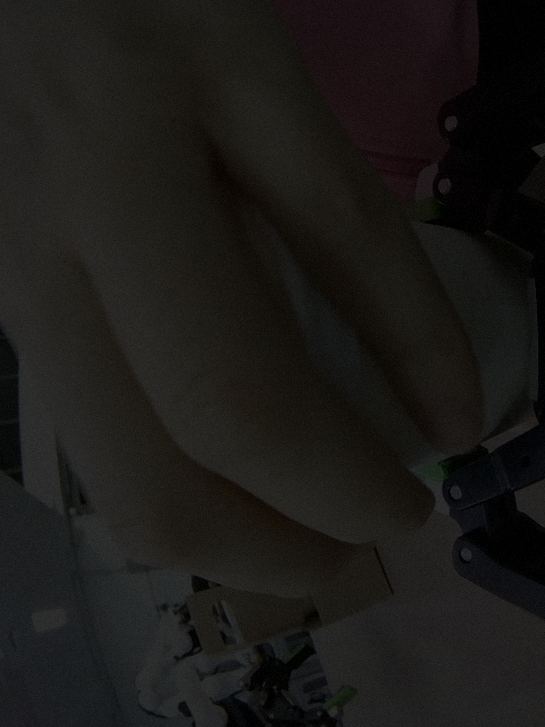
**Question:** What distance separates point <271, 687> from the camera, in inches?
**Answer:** 15.0 in

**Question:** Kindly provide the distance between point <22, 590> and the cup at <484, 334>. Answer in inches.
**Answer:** 169.8 in

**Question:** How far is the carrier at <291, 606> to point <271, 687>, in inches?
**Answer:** 4.6 in

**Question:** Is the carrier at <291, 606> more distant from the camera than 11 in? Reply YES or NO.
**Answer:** YES

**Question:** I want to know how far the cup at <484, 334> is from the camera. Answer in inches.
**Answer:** 3.4 in

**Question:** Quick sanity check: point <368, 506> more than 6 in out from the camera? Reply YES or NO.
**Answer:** NO

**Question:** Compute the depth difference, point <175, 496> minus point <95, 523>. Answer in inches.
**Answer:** -211.9 in

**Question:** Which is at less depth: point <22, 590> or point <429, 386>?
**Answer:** point <429, 386>

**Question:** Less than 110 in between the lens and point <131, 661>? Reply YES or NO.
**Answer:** NO

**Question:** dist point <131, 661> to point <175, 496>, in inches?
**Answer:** 262.8 in

